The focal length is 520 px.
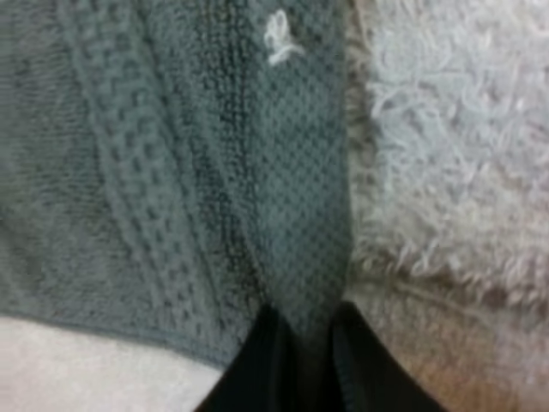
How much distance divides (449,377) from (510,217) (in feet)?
0.132

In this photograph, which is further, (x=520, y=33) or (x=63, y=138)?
(x=63, y=138)

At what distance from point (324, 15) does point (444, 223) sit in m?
0.044

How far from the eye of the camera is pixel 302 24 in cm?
9.3

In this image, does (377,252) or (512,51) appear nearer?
(512,51)

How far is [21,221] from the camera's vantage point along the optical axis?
16.8 centimetres

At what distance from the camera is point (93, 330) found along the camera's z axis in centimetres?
17.8

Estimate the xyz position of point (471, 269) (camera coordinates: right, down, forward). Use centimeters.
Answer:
(3.7, 1.1, 10.1)

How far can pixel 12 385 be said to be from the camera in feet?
0.756

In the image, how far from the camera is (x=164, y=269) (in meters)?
0.144

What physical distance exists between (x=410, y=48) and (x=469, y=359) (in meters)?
0.064

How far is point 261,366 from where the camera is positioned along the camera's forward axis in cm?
8.0

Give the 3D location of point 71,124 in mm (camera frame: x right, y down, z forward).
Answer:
(-54, -23, 136)

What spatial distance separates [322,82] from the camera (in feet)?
0.319

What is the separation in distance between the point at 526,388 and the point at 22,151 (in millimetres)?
142

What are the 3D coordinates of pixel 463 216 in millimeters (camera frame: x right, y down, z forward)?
(34, 1, 98)

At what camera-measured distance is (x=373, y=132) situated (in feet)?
0.327

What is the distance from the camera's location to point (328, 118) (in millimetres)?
99

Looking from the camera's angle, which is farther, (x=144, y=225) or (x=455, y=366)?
(x=144, y=225)

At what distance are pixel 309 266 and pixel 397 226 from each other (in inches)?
0.78

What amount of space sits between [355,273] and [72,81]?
0.271 ft

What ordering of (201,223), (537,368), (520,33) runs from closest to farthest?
1. (520,33)
2. (537,368)
3. (201,223)

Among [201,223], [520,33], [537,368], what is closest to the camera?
[520,33]
